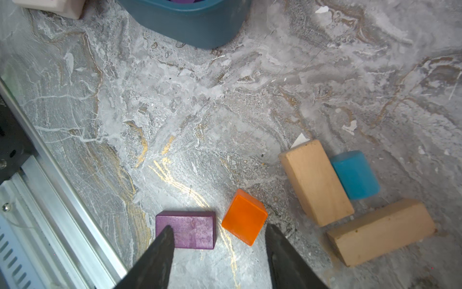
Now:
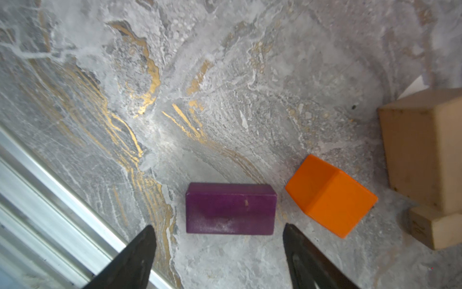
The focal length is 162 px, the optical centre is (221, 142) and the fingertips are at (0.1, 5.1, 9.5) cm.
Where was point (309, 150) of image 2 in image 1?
[238, 186]
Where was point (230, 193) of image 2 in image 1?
[182, 218]
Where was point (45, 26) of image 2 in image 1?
[96, 126]
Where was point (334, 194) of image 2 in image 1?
[238, 212]
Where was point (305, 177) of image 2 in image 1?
[231, 204]
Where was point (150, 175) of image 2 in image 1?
[139, 206]
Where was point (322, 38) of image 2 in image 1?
[234, 118]
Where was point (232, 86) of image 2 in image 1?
[186, 148]
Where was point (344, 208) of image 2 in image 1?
[246, 222]
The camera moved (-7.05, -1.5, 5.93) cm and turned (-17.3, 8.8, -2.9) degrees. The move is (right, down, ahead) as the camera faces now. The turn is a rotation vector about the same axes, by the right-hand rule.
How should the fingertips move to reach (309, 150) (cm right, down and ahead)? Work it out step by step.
In image 1: (238, 186)
Lens distortion: small
Corrected for the turn = (238, 186) rotated by (17.3, -8.8, 2.9) degrees = (212, 136)
Disparity in x = 212 - 309 = -97 px
Pixels from centre = 212 - 221 = -9 px
Depth = (focal length × move right - pixels from centre × move ahead) / disparity = (162 × (-7.05) - (-9) × 5.93) / (-97) = (-1142.1 - (-53.37)) / (-97) = -1088.73 / (-97) = 11.2 cm
Right of the camera = (x - centre x) × depth / focal length = (309 - 221) × 11.2 / 162 = 6.1 cm
Down from the camera = (y - centre y) × depth / focal length = (150 - 142) × 11.2 / 162 = 0.6 cm
From the fingertips = (right, down, depth) - fingertips = (6.1, 0.6, 11.2) - (0.1, 5.1, 9.5) = (6.0, -4.5, 1.7) cm
Would the fingertips close on that exact spot? no
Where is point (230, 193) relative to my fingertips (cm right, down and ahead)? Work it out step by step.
In image 1: (182, 218)
Lens distortion: small
Corrected for the turn = (182, 218) rotated by (17.3, -8.8, 2.9) degrees = (157, 164)
Disparity in x = 157 - 230 = -73 px
Pixels from centre = 157 - 221 = -64 px
Depth = (focal length × move right - pixels from centre × move ahead) / disparity = (162 × (-7.05) - (-64) × 5.93) / (-73) = (-1142.1 - (-379.52)) / (-73) = -762.58 / (-73) = 10.4 cm
Right of the camera ≈ 0.6 cm
Down from the camera ≈ 3.1 cm
From the fingertips = (right, down, depth) - fingertips = (0.6, 3.1, 10.4) - (0.1, 5.1, 9.5) = (0.5, -2.0, 0.9) cm
Would the fingertips close on that exact spot? no
